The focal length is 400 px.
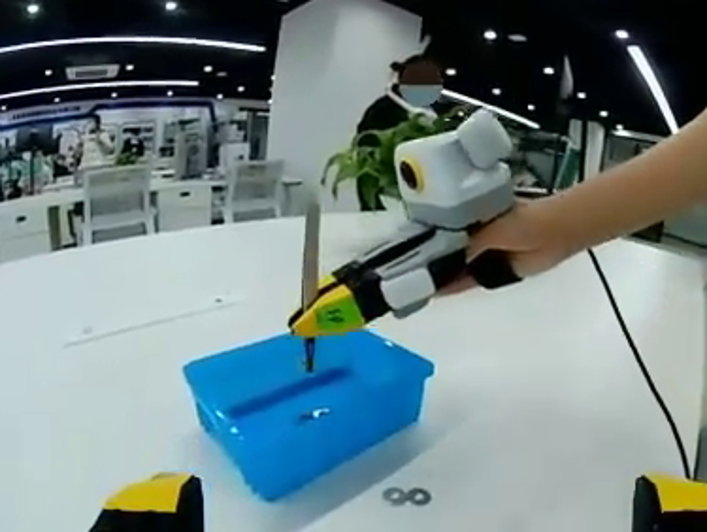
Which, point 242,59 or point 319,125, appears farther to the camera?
point 242,59

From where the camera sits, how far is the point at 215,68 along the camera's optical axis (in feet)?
16.62

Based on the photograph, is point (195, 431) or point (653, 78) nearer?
point (195, 431)

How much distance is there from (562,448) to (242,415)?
26.4cm

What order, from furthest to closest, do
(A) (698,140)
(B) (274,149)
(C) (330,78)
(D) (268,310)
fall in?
(B) (274,149), (C) (330,78), (D) (268,310), (A) (698,140)

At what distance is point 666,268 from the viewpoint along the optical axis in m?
0.99

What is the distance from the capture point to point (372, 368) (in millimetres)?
351

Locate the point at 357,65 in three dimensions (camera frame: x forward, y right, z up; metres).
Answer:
(3.254, -0.023, 1.800)

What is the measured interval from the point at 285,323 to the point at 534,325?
1.117 feet

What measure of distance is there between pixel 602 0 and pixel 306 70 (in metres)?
2.78

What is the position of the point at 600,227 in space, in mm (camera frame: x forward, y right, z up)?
(247, 176, 32)

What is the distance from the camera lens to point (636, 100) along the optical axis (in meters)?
3.95

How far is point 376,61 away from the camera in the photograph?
334.8 cm

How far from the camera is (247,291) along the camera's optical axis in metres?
0.60

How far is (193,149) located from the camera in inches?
127.60

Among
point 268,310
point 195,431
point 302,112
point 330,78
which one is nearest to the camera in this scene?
point 195,431

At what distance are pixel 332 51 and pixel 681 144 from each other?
3.42 metres

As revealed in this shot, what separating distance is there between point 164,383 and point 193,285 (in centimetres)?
29.2

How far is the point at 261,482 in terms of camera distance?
211 millimetres

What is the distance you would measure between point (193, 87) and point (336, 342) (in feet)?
19.88

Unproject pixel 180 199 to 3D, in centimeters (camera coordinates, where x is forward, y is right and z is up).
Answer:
(254.1, -120.3, 47.3)

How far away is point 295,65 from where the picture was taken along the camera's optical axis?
3493 millimetres

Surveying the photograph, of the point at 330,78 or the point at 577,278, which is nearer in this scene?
the point at 577,278
